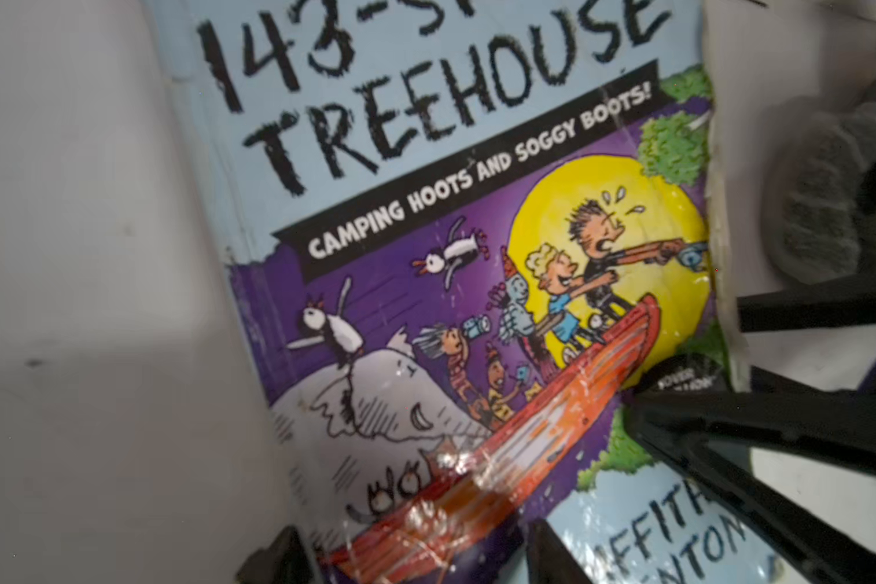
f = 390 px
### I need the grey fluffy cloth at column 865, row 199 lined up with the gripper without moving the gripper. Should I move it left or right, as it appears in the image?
Left

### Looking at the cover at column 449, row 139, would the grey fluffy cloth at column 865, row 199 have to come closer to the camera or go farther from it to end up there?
Closer

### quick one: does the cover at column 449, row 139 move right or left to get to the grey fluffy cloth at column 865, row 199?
Right

